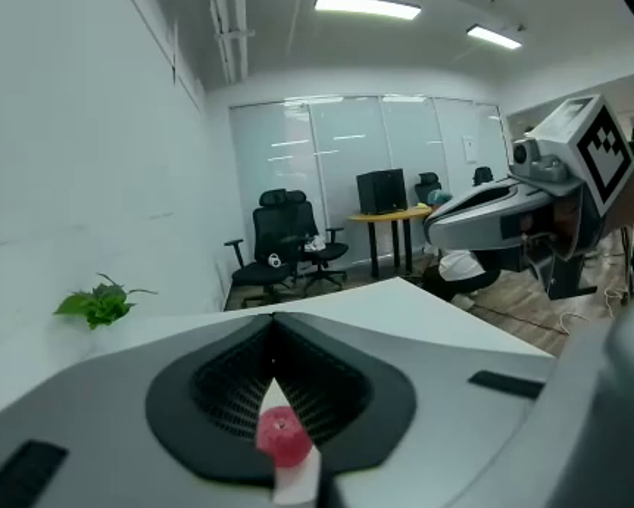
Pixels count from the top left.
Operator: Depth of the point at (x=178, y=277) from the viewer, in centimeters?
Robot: roughly 104 cm
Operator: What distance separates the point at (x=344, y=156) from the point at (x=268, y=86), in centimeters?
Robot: roughly 139 cm
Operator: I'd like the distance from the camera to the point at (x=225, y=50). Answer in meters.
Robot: roughly 1.50 m
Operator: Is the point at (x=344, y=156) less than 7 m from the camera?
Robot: yes
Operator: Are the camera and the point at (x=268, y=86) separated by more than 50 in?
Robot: yes
